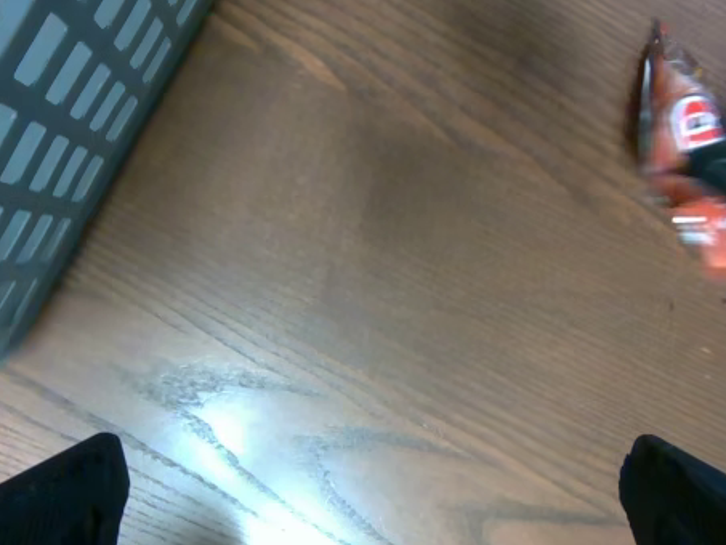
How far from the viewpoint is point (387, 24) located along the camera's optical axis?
34.2 centimetres

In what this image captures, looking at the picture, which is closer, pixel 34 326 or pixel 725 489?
pixel 725 489

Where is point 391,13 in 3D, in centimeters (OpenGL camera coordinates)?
(1.9, 17.0, -34.2)

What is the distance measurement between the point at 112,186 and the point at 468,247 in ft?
0.757

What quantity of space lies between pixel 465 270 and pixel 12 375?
11.60 inches

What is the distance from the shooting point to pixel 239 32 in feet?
1.106

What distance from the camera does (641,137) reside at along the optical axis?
0.347 m

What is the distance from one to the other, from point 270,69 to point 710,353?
35.0 cm

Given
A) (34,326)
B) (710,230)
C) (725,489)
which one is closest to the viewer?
(725,489)

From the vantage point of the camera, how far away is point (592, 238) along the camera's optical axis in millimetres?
345

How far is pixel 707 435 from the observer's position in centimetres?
34.5

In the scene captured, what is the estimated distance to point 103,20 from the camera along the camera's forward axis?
21.3 centimetres

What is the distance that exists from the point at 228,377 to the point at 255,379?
0.057 feet

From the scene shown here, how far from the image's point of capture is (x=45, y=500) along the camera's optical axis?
7.7 centimetres

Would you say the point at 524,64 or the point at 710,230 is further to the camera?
the point at 524,64

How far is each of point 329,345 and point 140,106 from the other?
179 mm

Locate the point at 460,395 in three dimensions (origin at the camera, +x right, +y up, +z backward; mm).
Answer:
(64, -80, -338)

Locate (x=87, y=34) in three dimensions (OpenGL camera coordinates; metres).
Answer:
(-0.110, 0.095, -0.209)

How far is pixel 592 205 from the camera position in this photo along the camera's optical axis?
345 mm

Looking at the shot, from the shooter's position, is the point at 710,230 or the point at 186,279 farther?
the point at 186,279

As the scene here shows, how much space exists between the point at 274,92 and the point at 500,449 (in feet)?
0.903

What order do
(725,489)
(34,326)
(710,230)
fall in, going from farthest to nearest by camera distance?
(34,326), (710,230), (725,489)

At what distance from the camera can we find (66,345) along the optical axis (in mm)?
328
